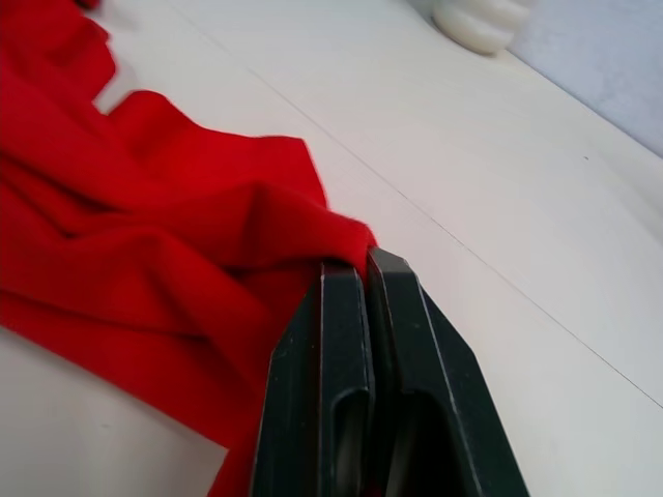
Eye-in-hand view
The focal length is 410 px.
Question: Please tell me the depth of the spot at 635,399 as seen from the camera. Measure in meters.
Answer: 0.188 meters

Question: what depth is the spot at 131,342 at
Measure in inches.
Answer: 4.2 inches

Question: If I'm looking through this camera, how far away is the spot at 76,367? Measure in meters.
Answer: 0.103 meters

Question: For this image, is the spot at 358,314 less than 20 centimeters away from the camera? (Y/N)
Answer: Y

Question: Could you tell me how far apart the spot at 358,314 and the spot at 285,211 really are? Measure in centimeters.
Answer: 3.8 centimeters

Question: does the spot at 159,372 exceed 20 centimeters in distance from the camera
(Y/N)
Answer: N

